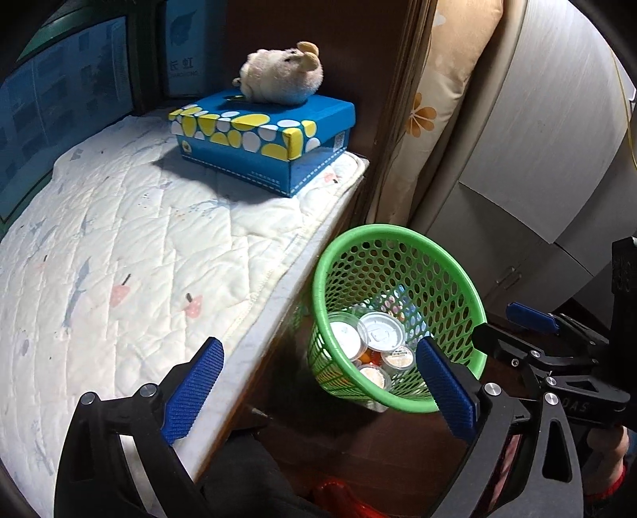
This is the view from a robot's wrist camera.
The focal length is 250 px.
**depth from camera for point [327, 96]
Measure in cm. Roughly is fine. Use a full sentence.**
From the viewpoint of this photo, point [327, 96] is 30 centimetres away.

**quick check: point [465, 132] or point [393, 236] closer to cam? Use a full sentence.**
Point [465, 132] and point [393, 236] differ in depth, and the closer of them is point [393, 236].

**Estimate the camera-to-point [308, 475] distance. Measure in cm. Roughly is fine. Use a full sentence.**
The distance between the lens and point [308, 475] is 53 centimetres.

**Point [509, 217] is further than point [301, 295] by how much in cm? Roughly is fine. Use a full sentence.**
The additional distance from the camera to point [509, 217], beyond point [301, 295], is 26 centimetres.

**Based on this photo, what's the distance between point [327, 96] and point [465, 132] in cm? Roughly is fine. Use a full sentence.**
As the crow flies, point [327, 96] to point [465, 132] is 45 centimetres.

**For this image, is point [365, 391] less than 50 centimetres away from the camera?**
Yes.

